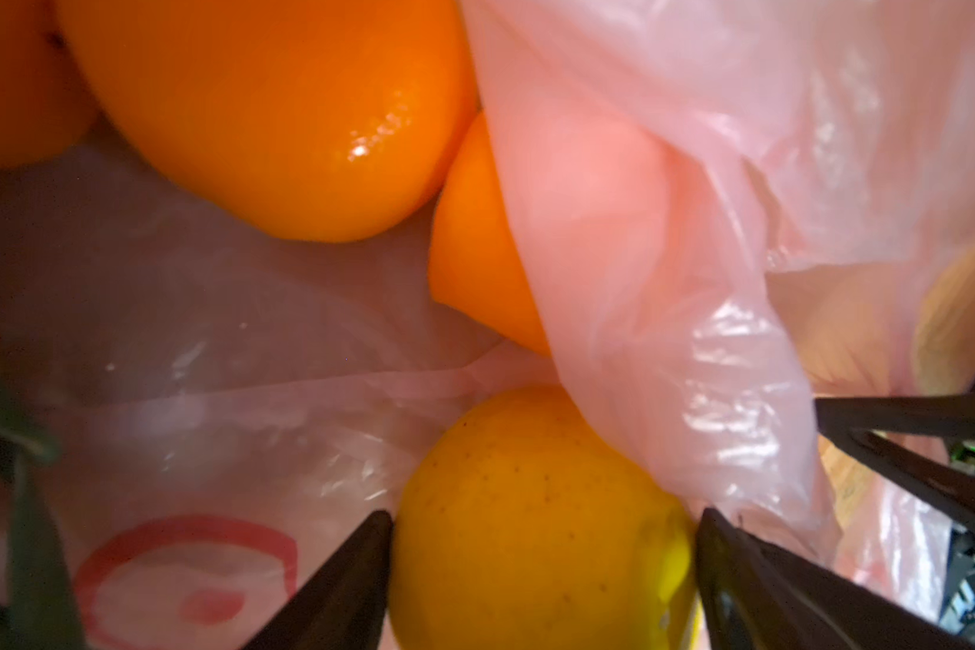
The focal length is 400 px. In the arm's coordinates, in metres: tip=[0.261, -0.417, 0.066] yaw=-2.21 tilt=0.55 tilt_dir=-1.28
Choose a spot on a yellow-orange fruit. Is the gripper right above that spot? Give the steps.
Yellow-orange fruit: pixel (537, 551)
Where the gripper would land: (539, 533)
Error right in the image ≈ -0.007 m
Error up in the image ≈ 0.008 m, ignoring height (the point only appears below the landing spot because of the viewpoint)
Image right, in the arm's axes = (cos(yaw), sin(yaw)) = (cos(-2.21), sin(-2.21)) = (-0.597, -0.803)
Image up, in the arm's axes = (-sin(yaw), cos(yaw)) = (0.803, -0.597)
Move = error right × image right + error up × image up = -0.007 × (-0.597, -0.803) + 0.008 × (0.803, -0.597) = (0.011, 0.001) m
Goal = tip + move = (0.261, -0.417) + (0.011, 0.001) = (0.272, -0.416) m
Length of the move = √(0.011² + 0.001²) = 0.011 m
Lined up (within 0.02 m)? 0.011 < 0.02, so yes
